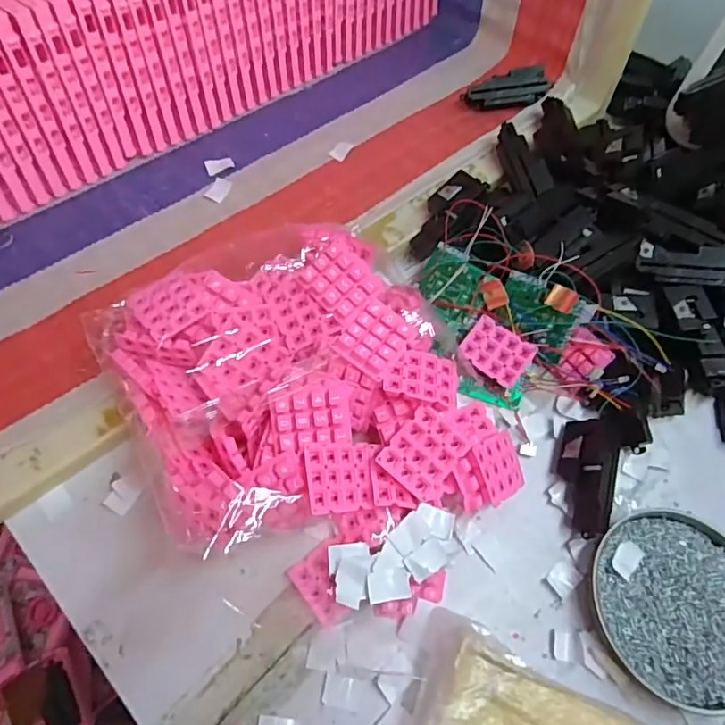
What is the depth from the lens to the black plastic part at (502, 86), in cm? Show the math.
Edges: (467, 105), (547, 78)
Actual size across the view ≈ 10.1 cm
Size in the image = √((547 - 467)² + (105 - 78)²) = 84 px
Focal length ≈ 500 px
Depth = focal length · actual size / size in the image = 500 · 10.1 / 84 = 60.1 cm
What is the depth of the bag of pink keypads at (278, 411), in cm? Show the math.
Edges: (156, 488), (455, 363)
Actual size across the view ≈ 26.5 cm
Size in the image = √((455 - 156)² + (488 - 363)²) = 324 px
Depth = focal length · actual size / size in the image = 500 · 26.5 / 324 = 40.9 cm
